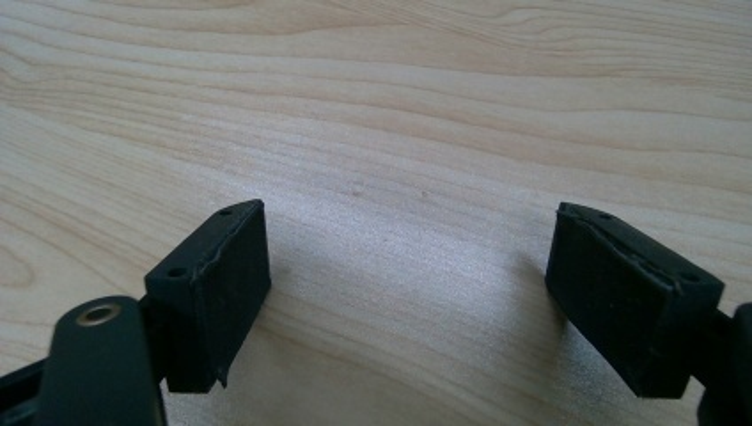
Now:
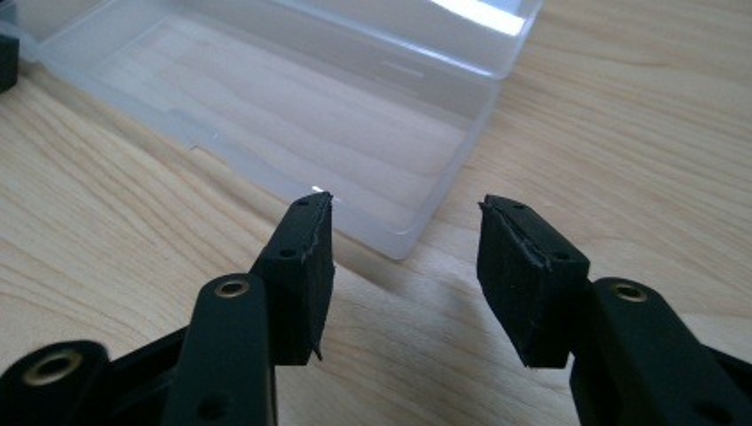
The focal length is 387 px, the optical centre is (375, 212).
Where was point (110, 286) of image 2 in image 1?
out of view
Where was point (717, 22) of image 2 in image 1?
out of view
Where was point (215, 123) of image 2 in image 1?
out of view
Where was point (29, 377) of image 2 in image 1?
on the gripper
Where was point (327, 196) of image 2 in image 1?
on the gripper
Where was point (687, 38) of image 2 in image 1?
out of view
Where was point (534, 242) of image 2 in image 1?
on the gripper
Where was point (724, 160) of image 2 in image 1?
out of view
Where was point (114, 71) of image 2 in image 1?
out of view
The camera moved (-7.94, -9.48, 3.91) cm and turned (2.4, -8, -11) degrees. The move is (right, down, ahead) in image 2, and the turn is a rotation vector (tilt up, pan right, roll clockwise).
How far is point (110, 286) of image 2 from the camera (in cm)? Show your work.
Match in image 1: out of view, so can't triangulate
Depth ≈ 12.3 cm
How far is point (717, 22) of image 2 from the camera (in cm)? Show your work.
Match in image 1: out of view, so can't triangulate
Depth ≈ 18.2 cm
